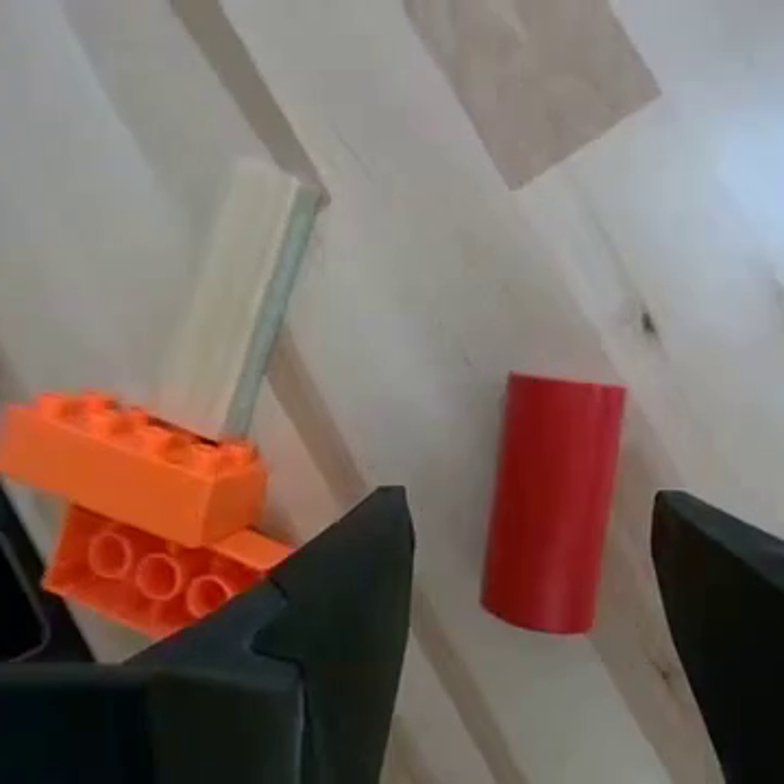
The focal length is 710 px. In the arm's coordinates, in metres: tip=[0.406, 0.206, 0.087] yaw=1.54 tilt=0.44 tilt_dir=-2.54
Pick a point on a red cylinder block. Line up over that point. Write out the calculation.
Red cylinder block: at (552, 501)
Spot straight below the gripper: (581, 474)
Offset right in the picture ≈ -0.007 m
Offset up in the picture ≈ -0.007 m
Picture right, in the arm's axes = (cos(yaw), sin(yaw)) = (cos(1.54), sin(1.54)) = (0.031, 1.000)
Picture up, in the arm's axes = (-sin(yaw), cos(yaw)) = (-1.000, 0.031)
Move = offset right × picture right + offset up × picture up = -0.007 × (0.031, 1.000) + (-0.007) × (-1.000, 0.031) = (0.007, -0.007) m
Goal = tip + move = (0.406, 0.206) + (0.007, -0.007) = (0.413, 0.199) m
Distance to move = √(0.007² + (-0.007)²) = 0.010 m
Already lined up (within 0.02 m)? 0.010 < 0.02, so yes
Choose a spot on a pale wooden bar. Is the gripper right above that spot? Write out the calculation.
Pale wooden bar: at (247, 277)
Spot straight below the gripper: (581, 474)
Offset right in the picture ≈ -0.094 m
Offset up in the picture ≈ 0.050 m
Picture right, in the arm's axes = (cos(yaw), sin(yaw)) = (cos(1.54), sin(1.54)) = (0.031, 1.000)
Picture up, in the arm's axes = (-sin(yaw), cos(yaw)) = (-1.000, 0.031)
Move = offset right × picture right + offset up × picture up = -0.094 × (0.031, 1.000) + 0.050 × (-1.000, 0.031) = (-0.053, -0.092) m
Goal = tip + move = (0.406, 0.206) + (-0.053, -0.092) = (0.353, 0.114) m
Distance to move = √((-0.053)² + (-0.092)²) = 0.106 m
Lined up (within 0.02 m)? 0.106 ≥ 0.02, so no
